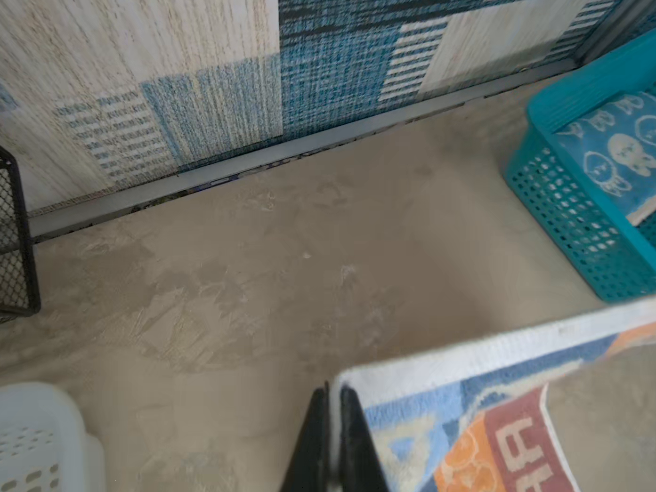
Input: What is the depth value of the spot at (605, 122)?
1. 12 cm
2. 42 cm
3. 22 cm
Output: 2
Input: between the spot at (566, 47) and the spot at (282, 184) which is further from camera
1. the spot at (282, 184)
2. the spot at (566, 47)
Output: 2
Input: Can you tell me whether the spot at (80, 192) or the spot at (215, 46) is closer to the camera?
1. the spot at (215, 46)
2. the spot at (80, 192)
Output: 1
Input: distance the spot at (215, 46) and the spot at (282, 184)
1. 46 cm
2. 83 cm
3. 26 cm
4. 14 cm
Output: 4
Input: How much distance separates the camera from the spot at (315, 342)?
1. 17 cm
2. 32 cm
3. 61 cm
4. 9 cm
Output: 2
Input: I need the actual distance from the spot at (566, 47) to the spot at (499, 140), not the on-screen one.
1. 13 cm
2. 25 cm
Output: 2
